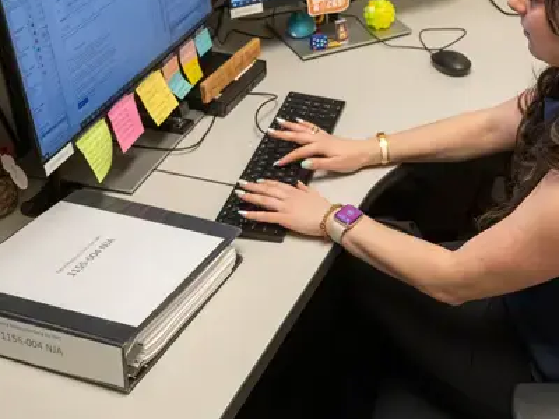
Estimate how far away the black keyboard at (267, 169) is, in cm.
156.7
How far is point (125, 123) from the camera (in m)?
1.510
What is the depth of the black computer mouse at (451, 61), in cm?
189.3
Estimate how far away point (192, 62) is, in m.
1.699
